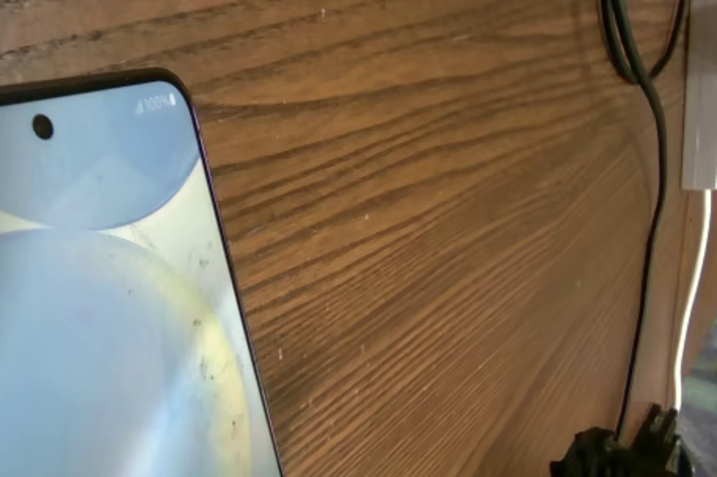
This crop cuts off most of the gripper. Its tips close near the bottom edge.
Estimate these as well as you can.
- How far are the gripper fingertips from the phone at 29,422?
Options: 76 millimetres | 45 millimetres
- 45 millimetres
